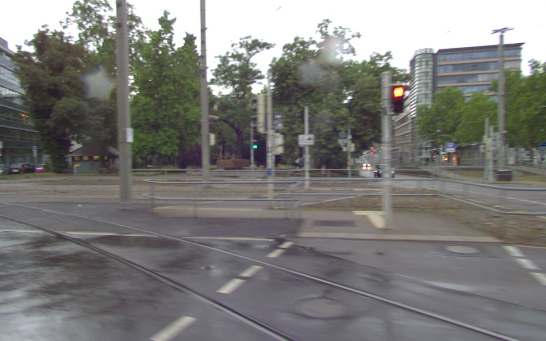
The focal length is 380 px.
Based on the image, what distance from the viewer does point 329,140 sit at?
32.9m

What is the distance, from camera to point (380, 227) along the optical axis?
28.2ft

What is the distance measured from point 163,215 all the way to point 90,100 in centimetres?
2848

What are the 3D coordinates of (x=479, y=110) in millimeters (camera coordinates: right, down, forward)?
(37880, -10900, 73660)

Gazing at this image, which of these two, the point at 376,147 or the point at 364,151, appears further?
the point at 364,151

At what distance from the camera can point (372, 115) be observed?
1500 inches

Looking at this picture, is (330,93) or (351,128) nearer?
(351,128)

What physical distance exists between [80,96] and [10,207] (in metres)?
28.0

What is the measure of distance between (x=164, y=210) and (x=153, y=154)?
22771 mm

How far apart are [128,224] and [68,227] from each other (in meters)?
1.42

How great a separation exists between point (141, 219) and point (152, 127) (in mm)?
23969

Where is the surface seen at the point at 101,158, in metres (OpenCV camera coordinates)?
(-21.89, -1.45, 47.24)

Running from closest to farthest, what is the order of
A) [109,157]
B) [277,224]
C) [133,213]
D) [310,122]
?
[277,224] < [133,213] < [310,122] < [109,157]

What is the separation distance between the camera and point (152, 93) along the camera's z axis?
32012 millimetres

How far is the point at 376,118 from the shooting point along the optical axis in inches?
1441

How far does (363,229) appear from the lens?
27.1 ft

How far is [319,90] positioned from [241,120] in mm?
8689

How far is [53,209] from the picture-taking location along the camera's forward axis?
42.1 ft

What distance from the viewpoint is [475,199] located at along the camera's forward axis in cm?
1619

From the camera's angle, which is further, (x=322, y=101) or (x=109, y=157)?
(x=109, y=157)

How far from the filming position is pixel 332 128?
1339 inches

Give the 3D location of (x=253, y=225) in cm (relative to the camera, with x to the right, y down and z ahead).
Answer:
(-46, 127, 901)

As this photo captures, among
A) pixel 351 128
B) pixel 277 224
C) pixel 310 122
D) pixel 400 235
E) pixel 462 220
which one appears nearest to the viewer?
pixel 400 235
